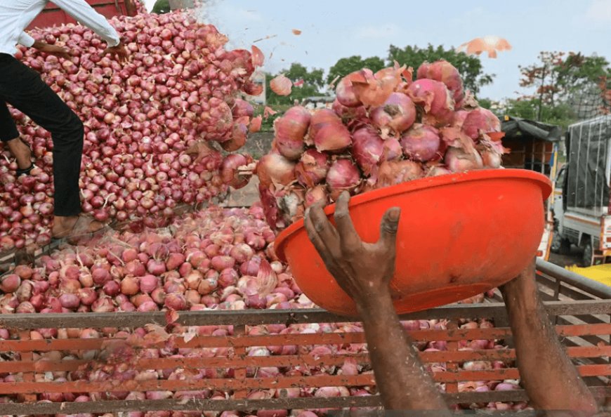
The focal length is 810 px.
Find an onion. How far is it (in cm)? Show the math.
Pixel: (291, 132)
Opposite edges: (285, 157), (298, 106)
Apparent size = sqrt((298 - 285)^2 + (157 - 106)^2) = 53 px
Real size ≈ 8.9 cm
Distance = focal length * real size / apparent size = 810 * 8.9 / 53 = 136.0 cm
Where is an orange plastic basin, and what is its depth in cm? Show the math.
Pixel: (435, 236)
Opposite edges: (292, 272), (543, 211)
Apparent size = sqrt((543 - 292)^2 + (272 - 211)^2) = 258 px
Real size ≈ 39.4 cm
Distance = focal length * real size / apparent size = 810 * 39.4 / 258 = 123.7 cm
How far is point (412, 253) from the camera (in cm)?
123.2
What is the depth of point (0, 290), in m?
1.95
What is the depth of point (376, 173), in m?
1.30
